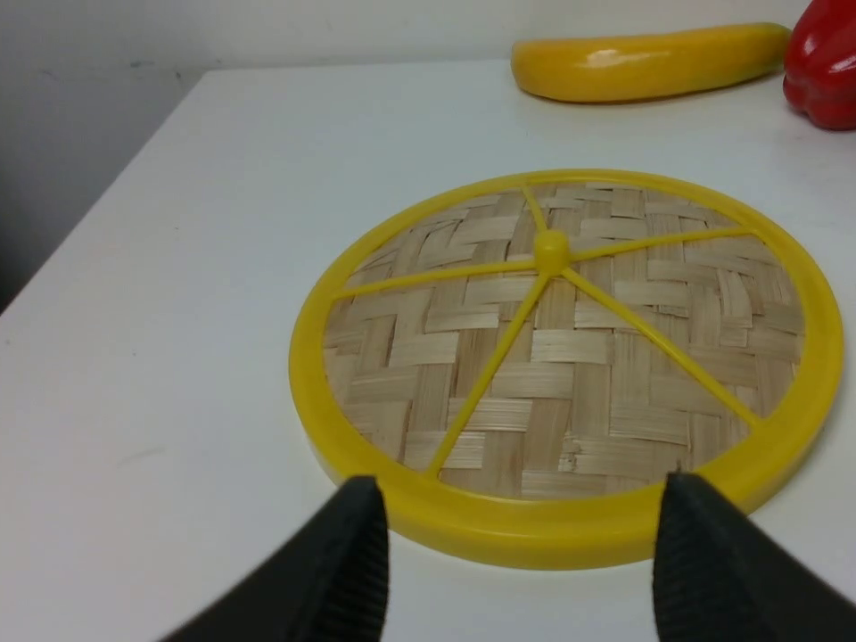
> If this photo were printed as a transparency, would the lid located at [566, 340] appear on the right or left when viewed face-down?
Left.
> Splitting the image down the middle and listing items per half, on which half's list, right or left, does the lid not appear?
Left.
